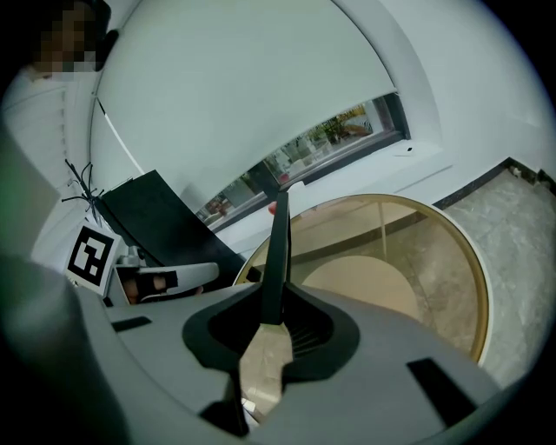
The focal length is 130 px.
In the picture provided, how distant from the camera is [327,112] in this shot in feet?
1.561

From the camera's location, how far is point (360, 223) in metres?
0.456

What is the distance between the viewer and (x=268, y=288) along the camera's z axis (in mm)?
95

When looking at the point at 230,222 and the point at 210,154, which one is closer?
the point at 210,154

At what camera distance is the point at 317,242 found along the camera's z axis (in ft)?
2.072

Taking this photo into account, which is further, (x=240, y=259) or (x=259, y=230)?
(x=240, y=259)

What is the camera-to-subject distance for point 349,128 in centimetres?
72.8

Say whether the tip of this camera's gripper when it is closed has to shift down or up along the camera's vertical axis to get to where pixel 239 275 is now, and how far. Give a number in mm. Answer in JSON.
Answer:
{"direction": "down", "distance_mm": 139}

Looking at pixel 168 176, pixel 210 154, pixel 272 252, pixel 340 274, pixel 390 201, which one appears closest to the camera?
pixel 272 252

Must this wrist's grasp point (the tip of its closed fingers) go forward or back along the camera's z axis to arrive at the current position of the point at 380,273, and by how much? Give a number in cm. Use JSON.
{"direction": "forward", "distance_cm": 26.1}

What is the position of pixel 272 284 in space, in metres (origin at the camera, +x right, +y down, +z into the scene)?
(-0.004, 0.051, 0.097)

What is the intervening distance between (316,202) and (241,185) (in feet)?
2.611

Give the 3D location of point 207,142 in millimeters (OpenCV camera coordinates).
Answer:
(-402, -441, 639)

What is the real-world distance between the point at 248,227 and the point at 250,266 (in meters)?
0.439

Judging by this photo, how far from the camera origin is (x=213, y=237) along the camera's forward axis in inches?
30.67

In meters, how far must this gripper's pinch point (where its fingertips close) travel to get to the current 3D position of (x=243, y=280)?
0.366

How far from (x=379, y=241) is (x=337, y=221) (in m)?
0.193

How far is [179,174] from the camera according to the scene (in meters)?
0.791

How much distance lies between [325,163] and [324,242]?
0.483 metres

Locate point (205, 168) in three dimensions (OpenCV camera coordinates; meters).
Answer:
(-0.455, -0.326, 0.741)

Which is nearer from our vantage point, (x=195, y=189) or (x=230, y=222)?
(x=195, y=189)

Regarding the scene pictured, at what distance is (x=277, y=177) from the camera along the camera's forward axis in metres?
0.921

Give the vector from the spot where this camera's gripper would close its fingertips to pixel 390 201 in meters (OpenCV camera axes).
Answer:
(0.320, -0.104, 0.188)

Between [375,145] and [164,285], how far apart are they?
974 millimetres

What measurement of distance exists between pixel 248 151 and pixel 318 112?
399 mm

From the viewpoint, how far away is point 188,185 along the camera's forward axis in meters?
0.840

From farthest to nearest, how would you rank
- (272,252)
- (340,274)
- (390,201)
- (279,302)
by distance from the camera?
(340,274), (390,201), (272,252), (279,302)
